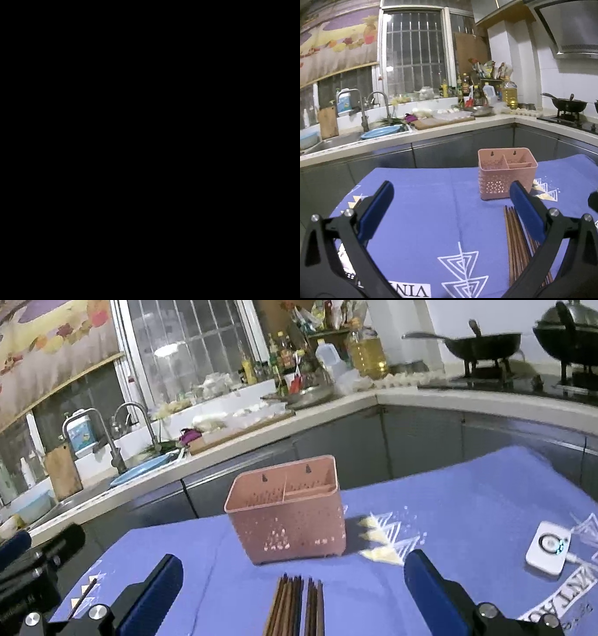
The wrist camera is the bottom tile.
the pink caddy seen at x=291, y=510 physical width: 157 millimetres
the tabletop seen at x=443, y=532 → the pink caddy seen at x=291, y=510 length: 227 millimetres
